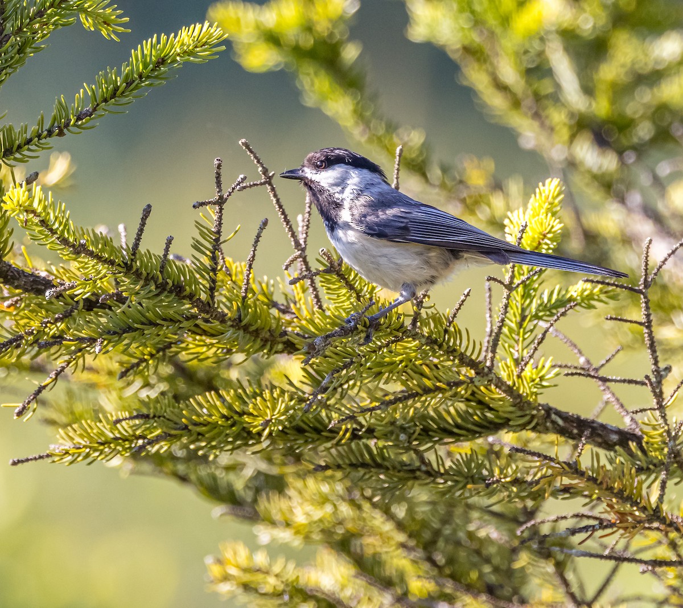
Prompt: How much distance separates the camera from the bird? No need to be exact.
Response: 37 centimeters.

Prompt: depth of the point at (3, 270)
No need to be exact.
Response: 26 centimeters.

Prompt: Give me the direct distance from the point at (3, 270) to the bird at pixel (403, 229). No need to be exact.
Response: 16 centimeters.

